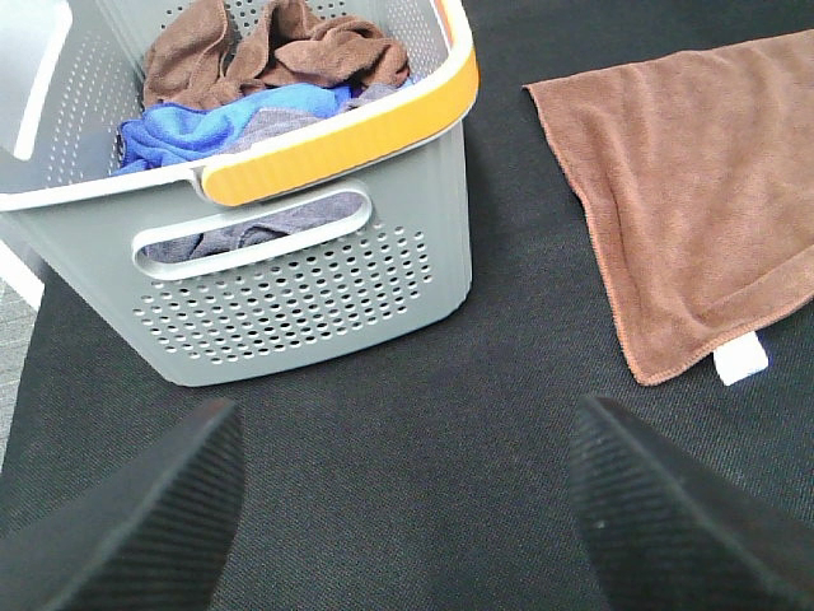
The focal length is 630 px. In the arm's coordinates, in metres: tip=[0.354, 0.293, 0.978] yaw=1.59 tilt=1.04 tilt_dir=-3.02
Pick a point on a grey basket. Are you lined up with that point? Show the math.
Grey basket: at (305, 293)
Spot straight below the gripper: below the image
Gap right in the image ≈ -0.083 m
Gap up in the image ≈ 0.170 m
Image right, in the arm's axes = (cos(yaw), sin(yaw)) = (cos(1.59), sin(1.59)) = (-0.019, 1.000)
Image up, in the arm's axes = (-sin(yaw), cos(yaw)) = (-1.000, -0.019)
Move = gap right * image right + gap up * image up = -0.083 * (-0.019, 1.000) + 0.170 * (-1.000, -0.019) = (-0.168, -0.086) m
Target = tip + move = (0.354, 0.293) + (-0.168, -0.086) = (0.186, 0.207) m
Distance to move = sqrt((-0.168)^2 + (-0.086)^2) = 0.189 m
Lined up (within 0.02 m)? 0.189 >= 0.02, so no
